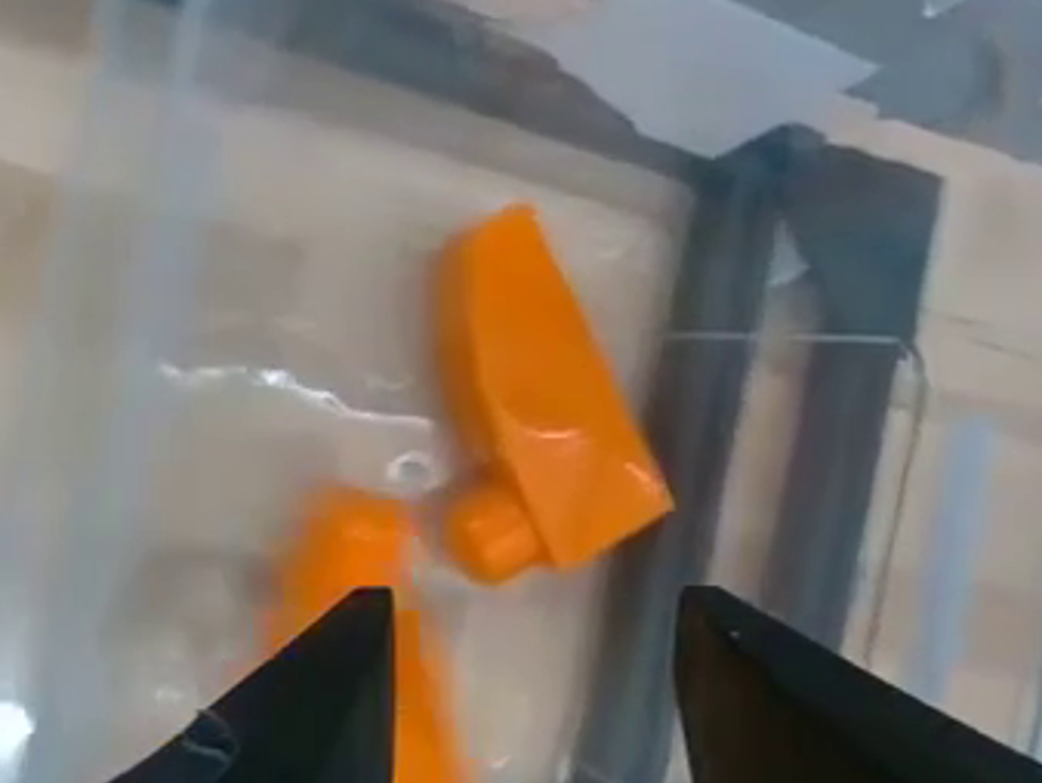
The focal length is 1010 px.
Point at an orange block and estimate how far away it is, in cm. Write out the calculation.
Location: (568, 494)
Opposite edges: (438, 269), (579, 561)
Size in the image = sqrt((579 - 438)**2 + (561 - 269)**2) = 324 px
Real size ~ 8.9 cm
Depth = focal length * real size / size in the image = 1010 * 8.9 / 324 = 27.7 cm
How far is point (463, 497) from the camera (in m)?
0.283
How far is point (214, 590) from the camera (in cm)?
28.2
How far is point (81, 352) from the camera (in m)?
0.267
